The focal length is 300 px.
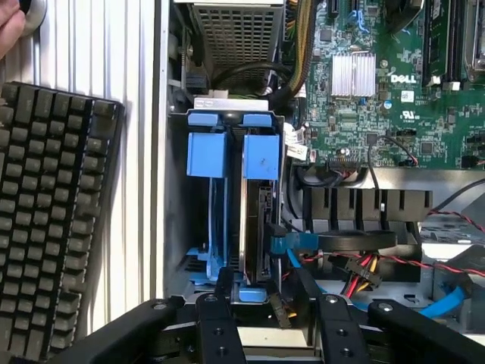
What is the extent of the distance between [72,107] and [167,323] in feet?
0.95

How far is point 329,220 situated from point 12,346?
0.36 meters

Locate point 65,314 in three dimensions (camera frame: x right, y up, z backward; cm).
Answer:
(-19.0, -14.0, -31.8)

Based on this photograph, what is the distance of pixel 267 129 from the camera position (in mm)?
184

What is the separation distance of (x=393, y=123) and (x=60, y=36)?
1.265ft

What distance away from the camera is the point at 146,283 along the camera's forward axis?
13.77 inches

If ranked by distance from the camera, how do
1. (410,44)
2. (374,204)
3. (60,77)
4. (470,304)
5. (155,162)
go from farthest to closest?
1. (60,77)
2. (410,44)
3. (374,204)
4. (470,304)
5. (155,162)

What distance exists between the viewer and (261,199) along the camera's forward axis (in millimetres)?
189

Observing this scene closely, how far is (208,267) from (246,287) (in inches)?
1.32

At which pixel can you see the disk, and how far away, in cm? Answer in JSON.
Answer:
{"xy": [244, 220], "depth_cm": 19.0}

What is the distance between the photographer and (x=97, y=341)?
8.0 cm

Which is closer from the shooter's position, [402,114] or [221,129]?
[221,129]

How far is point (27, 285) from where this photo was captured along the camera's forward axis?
0.32m

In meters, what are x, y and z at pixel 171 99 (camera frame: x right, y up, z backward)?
(-0.044, 0.053, -0.183)

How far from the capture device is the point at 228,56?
0.791 feet

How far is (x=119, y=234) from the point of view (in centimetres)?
35.0

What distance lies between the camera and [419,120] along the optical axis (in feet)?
1.03

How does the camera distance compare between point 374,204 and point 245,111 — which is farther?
point 374,204
